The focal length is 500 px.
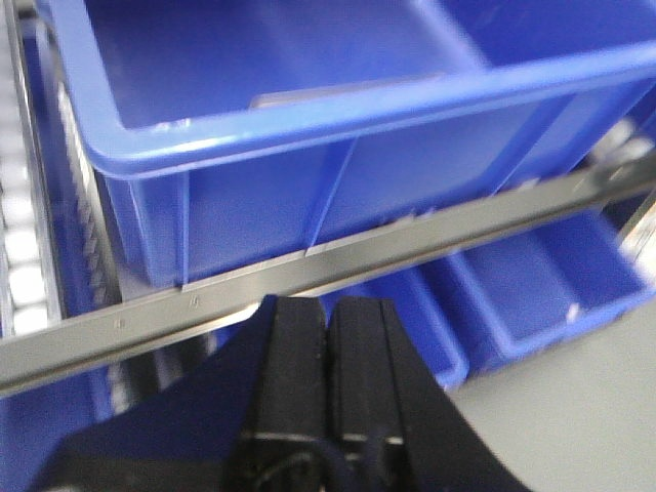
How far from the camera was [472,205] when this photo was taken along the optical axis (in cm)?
48.0

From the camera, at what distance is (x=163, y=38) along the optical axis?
0.503 metres

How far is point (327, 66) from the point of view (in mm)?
527

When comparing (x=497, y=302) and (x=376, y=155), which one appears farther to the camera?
(x=497, y=302)

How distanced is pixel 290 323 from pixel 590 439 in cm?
122.6

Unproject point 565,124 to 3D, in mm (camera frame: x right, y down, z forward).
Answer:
(204, -82, 419)

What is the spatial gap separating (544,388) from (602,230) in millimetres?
378

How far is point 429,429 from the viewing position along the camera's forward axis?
0.245ft

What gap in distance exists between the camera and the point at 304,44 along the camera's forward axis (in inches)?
21.22

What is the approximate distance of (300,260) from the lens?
0.413 meters

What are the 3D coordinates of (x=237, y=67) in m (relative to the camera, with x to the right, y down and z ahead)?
(-0.079, -0.155, 0.503)

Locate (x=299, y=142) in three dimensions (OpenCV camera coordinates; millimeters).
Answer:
(-9, -41, 259)

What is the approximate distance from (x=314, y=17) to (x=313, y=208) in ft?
0.973

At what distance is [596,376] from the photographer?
3.827ft

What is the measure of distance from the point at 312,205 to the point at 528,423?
3.135ft

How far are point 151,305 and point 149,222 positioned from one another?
0.102m

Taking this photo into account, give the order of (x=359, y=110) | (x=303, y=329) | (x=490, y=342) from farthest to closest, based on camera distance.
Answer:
(x=490, y=342)
(x=359, y=110)
(x=303, y=329)

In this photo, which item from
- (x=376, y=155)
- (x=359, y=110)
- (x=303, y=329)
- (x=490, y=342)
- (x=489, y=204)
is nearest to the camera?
(x=303, y=329)

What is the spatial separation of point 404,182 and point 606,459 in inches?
41.12

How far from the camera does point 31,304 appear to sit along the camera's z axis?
347 millimetres

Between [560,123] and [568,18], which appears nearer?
[560,123]

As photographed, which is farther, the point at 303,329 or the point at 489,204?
the point at 489,204

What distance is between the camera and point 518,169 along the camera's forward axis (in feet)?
1.514
